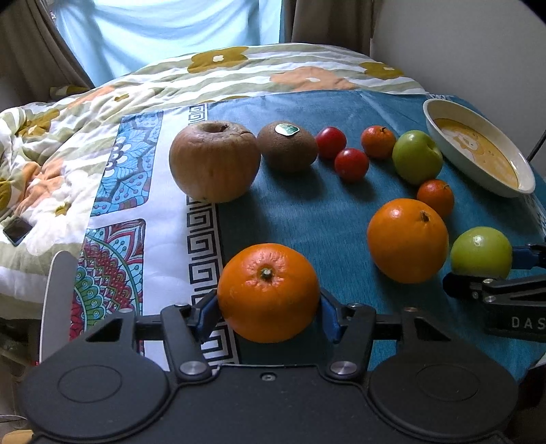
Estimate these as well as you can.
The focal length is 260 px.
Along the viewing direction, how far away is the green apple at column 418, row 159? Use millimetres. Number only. 192
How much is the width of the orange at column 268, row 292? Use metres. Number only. 0.052
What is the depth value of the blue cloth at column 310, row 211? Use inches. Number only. 8.1
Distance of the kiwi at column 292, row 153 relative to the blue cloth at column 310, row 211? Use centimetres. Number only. 5.2
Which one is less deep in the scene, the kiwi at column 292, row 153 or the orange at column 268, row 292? orange
